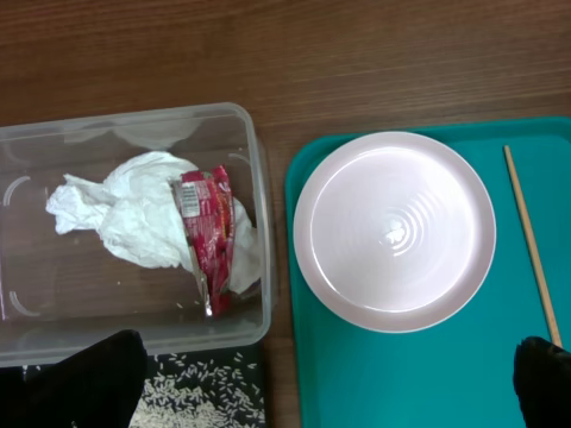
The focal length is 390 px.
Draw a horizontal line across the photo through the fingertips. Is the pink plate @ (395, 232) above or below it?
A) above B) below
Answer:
A) above
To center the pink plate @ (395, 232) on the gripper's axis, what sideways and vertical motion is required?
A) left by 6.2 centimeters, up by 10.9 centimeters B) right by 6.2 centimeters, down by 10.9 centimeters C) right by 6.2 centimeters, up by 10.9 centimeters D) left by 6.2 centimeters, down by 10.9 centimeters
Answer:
B) right by 6.2 centimeters, down by 10.9 centimeters
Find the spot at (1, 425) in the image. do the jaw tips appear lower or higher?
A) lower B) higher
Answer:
B) higher
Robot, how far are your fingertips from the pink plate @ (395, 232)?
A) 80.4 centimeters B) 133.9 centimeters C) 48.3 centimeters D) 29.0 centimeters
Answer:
D) 29.0 centimeters
